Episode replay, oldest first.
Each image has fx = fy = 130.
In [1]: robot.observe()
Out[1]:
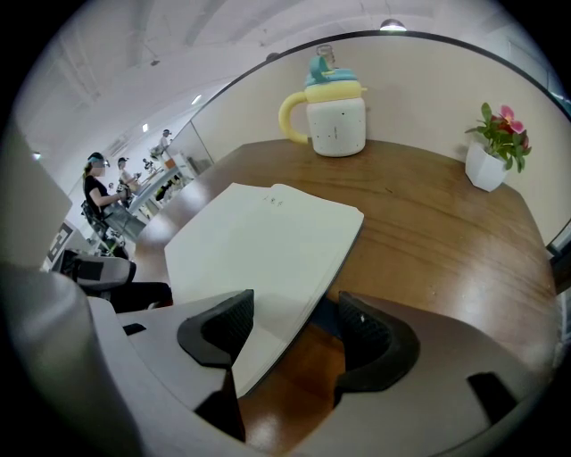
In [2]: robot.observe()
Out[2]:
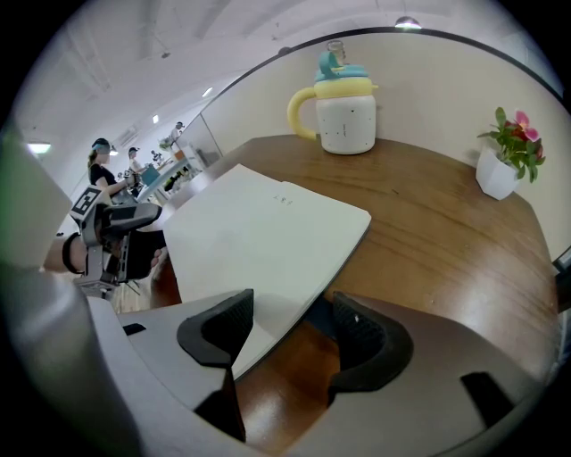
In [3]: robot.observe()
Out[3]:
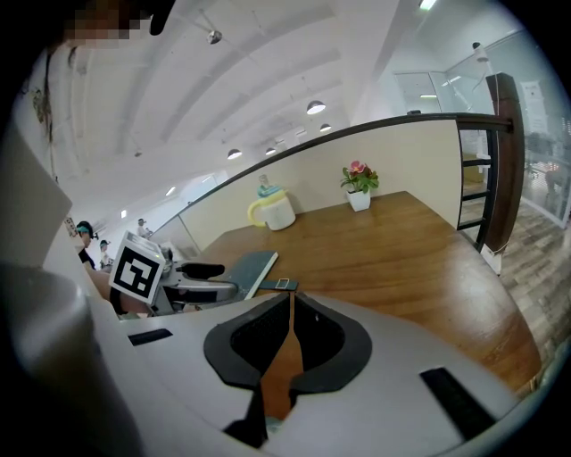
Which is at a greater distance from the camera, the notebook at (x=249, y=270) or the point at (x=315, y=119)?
The point at (x=315, y=119)
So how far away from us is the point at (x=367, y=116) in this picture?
255.0 centimetres
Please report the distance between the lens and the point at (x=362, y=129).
38.5 centimetres
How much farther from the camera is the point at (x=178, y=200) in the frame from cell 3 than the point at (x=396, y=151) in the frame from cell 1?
387.2 centimetres
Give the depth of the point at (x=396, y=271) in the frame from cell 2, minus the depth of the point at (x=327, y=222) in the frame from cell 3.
-33.5 centimetres
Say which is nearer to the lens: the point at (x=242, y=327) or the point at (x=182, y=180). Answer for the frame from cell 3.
The point at (x=242, y=327)
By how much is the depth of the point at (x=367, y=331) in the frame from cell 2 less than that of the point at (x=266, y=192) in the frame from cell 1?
16.0 centimetres
